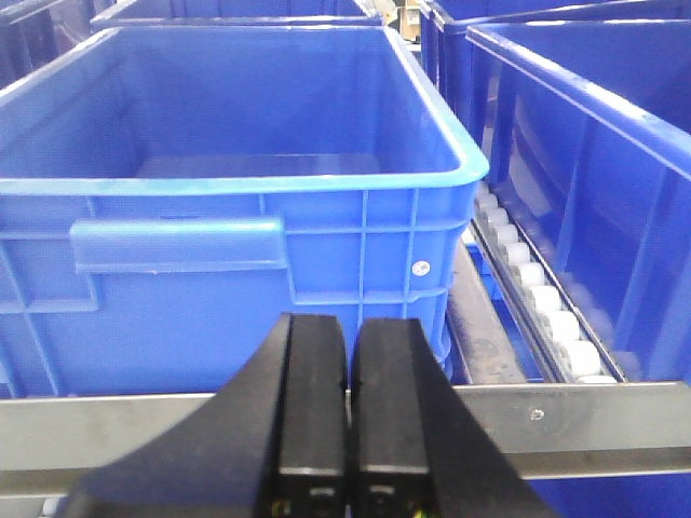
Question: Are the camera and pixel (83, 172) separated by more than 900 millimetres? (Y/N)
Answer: N

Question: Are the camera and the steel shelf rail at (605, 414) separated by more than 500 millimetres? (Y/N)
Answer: N

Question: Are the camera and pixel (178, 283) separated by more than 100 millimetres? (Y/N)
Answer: Y

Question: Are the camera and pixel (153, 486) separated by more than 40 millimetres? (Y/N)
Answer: Y

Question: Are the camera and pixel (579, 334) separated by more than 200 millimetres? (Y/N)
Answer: Y

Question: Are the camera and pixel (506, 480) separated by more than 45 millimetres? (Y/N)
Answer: Y

